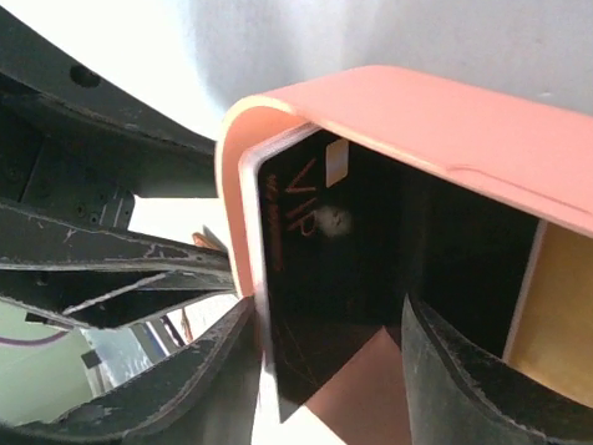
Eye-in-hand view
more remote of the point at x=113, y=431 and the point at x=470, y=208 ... the point at x=470, y=208
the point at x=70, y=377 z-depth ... 1888mm
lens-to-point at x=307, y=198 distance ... 125mm
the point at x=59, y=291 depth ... 196mm
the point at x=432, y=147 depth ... 90mm
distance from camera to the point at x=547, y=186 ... 77mm
